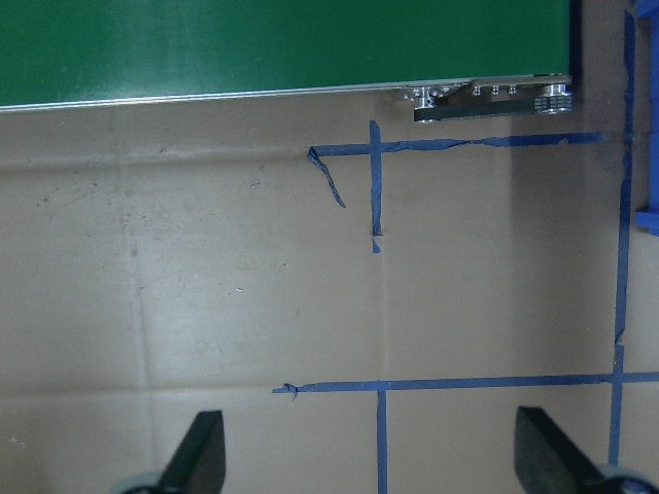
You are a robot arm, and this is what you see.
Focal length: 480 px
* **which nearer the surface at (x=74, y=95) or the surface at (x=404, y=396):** The surface at (x=74, y=95)
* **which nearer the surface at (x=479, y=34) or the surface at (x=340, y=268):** The surface at (x=479, y=34)
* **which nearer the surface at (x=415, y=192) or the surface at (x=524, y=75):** The surface at (x=524, y=75)
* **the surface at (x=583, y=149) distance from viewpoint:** 45.5 cm
